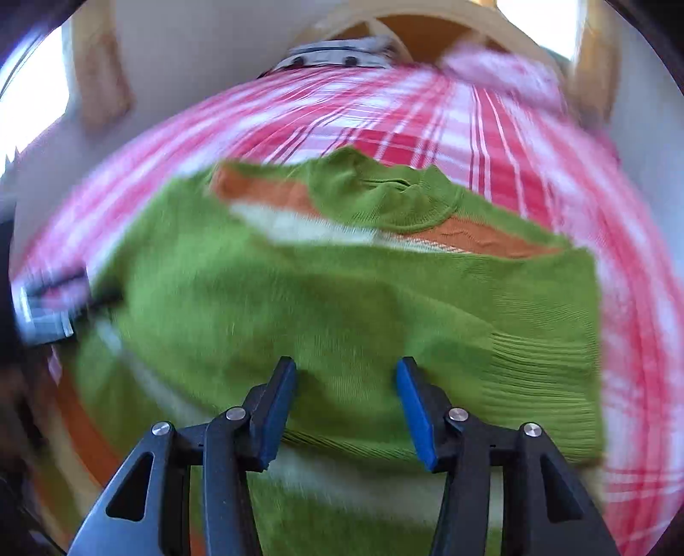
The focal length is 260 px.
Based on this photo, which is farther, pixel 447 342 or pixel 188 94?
pixel 188 94

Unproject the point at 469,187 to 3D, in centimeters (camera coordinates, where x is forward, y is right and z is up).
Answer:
(23.2, 12.8, 10.9)

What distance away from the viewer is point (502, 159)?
279mm

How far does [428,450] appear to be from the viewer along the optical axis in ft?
0.214

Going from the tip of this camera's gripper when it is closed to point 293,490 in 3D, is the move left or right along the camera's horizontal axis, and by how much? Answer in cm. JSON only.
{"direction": "left", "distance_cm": 2.4}

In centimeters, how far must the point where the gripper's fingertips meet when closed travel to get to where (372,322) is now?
2.6

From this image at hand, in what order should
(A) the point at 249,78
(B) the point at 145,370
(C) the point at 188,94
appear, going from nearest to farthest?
1. (B) the point at 145,370
2. (C) the point at 188,94
3. (A) the point at 249,78

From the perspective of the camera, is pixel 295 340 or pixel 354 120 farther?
pixel 354 120

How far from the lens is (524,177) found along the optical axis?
25.3 cm

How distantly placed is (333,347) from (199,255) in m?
0.113

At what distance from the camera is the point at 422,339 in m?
0.130

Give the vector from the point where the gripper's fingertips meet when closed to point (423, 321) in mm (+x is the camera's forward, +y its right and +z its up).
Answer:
(7, 41, 22)

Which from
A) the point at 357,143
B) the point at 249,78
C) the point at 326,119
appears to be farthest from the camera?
the point at 249,78

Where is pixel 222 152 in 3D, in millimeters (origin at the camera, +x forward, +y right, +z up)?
(299, -171, 197)

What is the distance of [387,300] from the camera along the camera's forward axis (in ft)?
0.474

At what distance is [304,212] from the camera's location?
0.203 m

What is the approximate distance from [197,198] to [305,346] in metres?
0.174

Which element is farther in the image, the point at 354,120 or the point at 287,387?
the point at 354,120

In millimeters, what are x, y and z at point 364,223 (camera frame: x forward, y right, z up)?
(190, 14, 53)

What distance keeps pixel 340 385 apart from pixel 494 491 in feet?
0.318

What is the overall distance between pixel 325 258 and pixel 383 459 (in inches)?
4.70

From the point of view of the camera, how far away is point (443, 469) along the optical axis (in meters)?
0.060

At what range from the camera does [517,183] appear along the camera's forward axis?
24.1 centimetres

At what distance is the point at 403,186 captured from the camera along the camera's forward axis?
0.706 feet

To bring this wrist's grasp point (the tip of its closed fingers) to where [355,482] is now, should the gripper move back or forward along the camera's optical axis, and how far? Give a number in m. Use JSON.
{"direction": "back", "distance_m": 0.035}

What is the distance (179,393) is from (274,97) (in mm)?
684

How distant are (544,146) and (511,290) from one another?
0.466m
